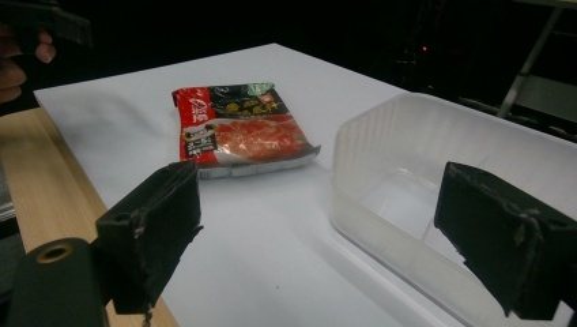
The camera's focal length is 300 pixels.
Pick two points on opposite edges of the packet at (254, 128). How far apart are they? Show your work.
Physical size ≈ 13.3 cm
Edge pixels: (180, 134), (296, 125)
Size in the image = √((296 − 180)² + (134 − 125)²) = 116 px
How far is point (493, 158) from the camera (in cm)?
26.7
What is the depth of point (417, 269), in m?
0.210
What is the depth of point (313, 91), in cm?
51.6
